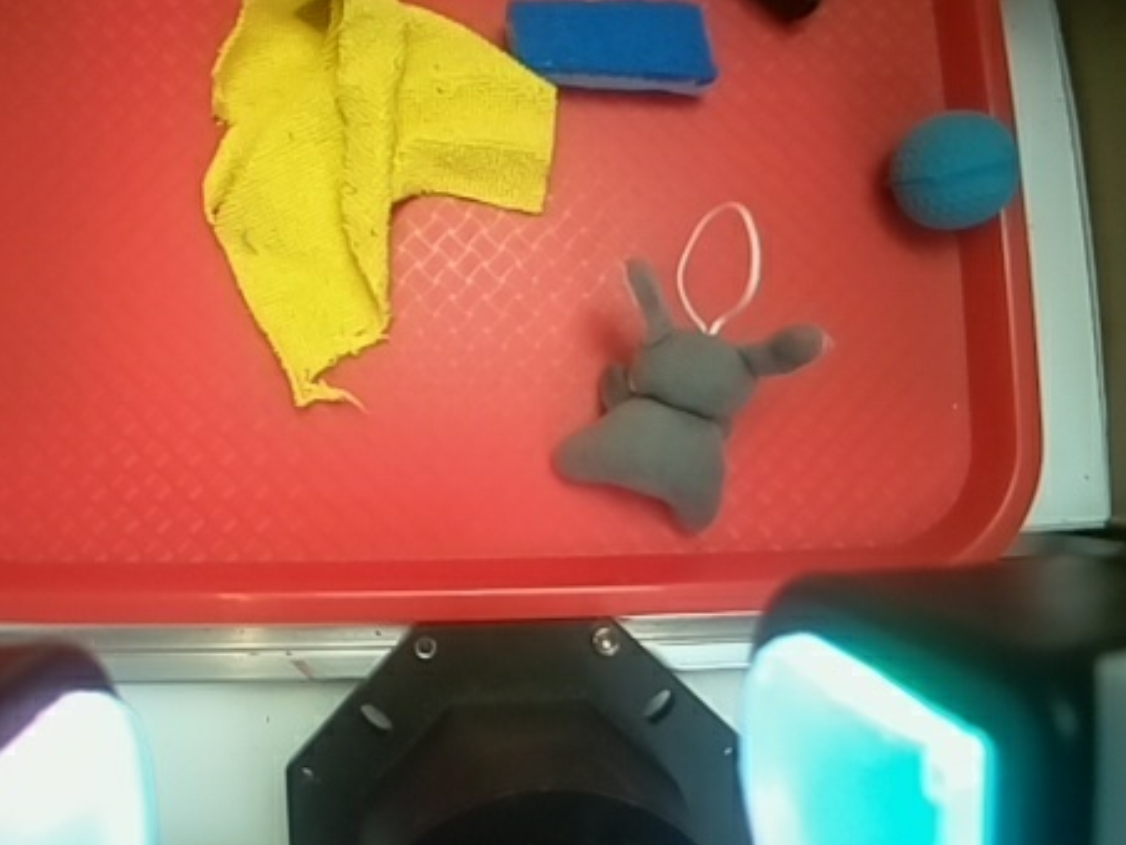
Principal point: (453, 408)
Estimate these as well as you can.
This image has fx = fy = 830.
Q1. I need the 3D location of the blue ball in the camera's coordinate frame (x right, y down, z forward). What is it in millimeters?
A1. (167, -79, 265)

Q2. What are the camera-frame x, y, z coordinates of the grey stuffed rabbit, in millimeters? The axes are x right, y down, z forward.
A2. (69, 1, 255)

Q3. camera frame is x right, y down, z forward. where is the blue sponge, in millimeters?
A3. (56, -126, 278)

